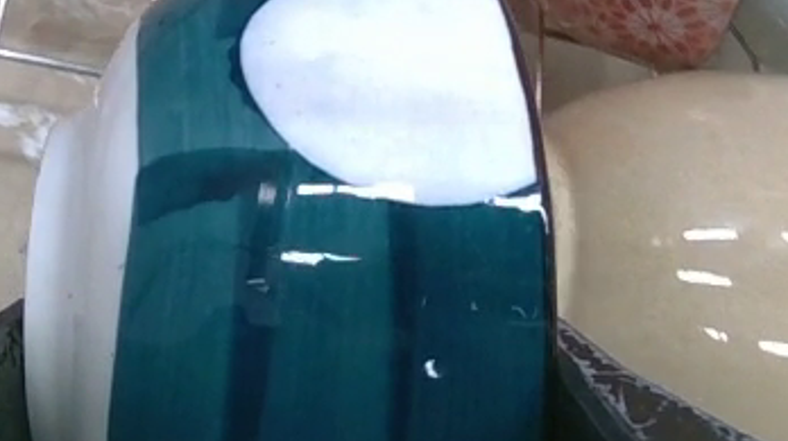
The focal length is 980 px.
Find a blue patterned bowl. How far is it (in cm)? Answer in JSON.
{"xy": [290, 313], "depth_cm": 9.8}
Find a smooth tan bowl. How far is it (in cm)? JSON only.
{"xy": [732, 215], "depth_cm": 19.3}
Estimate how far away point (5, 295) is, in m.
0.277
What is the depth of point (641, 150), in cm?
20.7
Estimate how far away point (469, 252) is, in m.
0.101
